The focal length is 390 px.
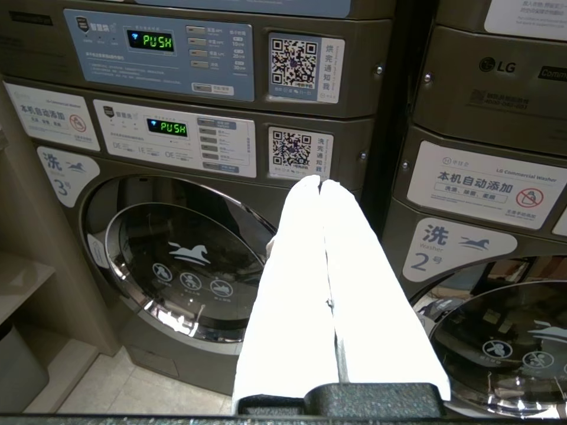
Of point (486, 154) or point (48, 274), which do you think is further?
point (48, 274)

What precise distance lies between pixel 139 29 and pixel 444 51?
0.41 meters

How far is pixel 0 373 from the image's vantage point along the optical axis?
105.5cm

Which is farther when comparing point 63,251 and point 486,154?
point 63,251

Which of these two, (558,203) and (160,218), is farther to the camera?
(160,218)

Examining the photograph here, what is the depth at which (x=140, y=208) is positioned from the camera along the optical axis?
0.79 m

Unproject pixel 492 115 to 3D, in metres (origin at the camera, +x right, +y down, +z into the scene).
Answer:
(0.265, -0.123, 0.486)

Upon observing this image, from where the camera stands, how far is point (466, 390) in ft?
2.83

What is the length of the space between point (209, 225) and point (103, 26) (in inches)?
14.93

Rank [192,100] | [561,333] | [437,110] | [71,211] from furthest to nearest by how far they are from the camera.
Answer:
[71,211]
[561,333]
[192,100]
[437,110]

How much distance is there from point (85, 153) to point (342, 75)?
0.50 m

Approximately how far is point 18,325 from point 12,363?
0.34 m

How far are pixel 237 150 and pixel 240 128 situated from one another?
40 mm

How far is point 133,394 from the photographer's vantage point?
124.8 cm

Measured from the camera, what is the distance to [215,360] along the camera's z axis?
42.87 inches

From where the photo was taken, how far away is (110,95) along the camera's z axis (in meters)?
0.62

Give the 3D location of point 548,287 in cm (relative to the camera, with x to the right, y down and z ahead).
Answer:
(44.5, 12.6, 64.0)

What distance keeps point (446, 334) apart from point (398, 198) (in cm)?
34.7

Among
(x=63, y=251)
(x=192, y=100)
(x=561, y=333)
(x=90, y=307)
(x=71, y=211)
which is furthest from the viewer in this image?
(x=90, y=307)

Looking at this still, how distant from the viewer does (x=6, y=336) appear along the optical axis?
1061 mm

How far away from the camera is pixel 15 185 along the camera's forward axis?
85.6 cm

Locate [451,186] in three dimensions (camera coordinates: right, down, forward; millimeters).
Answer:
(247, -38, 566)

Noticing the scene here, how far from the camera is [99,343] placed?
1.30m
